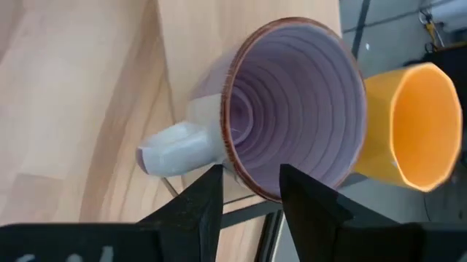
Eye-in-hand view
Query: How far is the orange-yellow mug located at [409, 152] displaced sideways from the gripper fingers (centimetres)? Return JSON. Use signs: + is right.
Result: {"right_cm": 13.1}
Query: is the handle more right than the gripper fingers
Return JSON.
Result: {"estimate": false}
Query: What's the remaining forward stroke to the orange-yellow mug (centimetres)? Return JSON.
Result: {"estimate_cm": 7.4}
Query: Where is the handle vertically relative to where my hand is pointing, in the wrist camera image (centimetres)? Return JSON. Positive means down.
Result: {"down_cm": -0.8}
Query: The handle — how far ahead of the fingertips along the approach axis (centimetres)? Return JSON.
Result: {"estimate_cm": 0.7}
